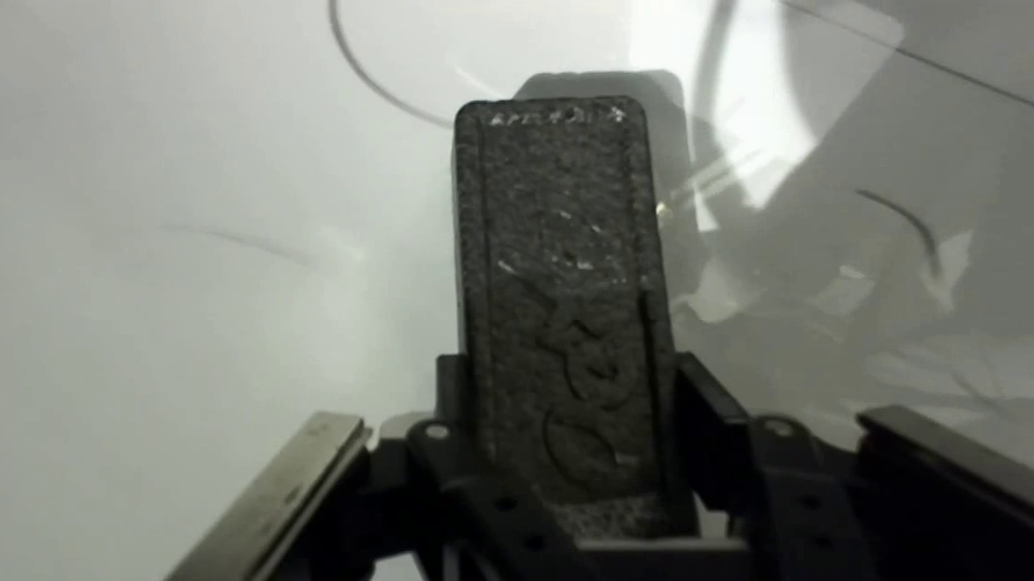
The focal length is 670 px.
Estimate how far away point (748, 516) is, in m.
0.11
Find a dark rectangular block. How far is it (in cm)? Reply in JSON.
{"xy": [564, 265], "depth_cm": 16.3}
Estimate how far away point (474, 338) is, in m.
0.16
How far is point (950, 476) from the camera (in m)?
0.11
